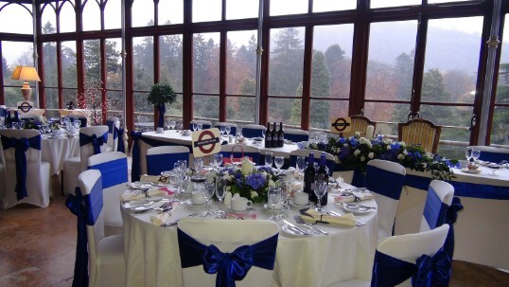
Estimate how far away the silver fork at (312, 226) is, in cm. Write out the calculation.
Edge pixels: (294, 215), (326, 234)
Physical size ≈ 20.9 cm
Apparent size = √((326 − 294)² + (234 − 215)²) = 37 px
Focal length ≈ 390 px
Depth = focal length × physical size ÷ apparent size = 390 × 20.9 ÷ 37 = 220.3 cm
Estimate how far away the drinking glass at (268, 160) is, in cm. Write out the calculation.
Edge pixels: (268, 152), (268, 167)
Physical size ≈ 13.0 cm
Apparent size = 167 − 152 = 15 px
Depth = focal length × physical size ÷ apparent size = 390 × 13.0 ÷ 15 = 338.0 cm
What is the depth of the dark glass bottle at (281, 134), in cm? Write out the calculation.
Edge pixels: (280, 121), (280, 147)
Physical size ≈ 31.7 cm
Apparent size = 147 − 121 = 26 px
Depth = focal length × physical size ÷ apparent size = 390 × 31.7 ÷ 26 = 475.5 cm
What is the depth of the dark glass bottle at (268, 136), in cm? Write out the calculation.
Edge pixels: (268, 122), (268, 147)
Physical size ≈ 31.7 cm
Apparent size = 147 − 122 = 25 px
Depth = focal length × physical size ÷ apparent size = 390 × 31.7 ÷ 25 = 494.5 cm
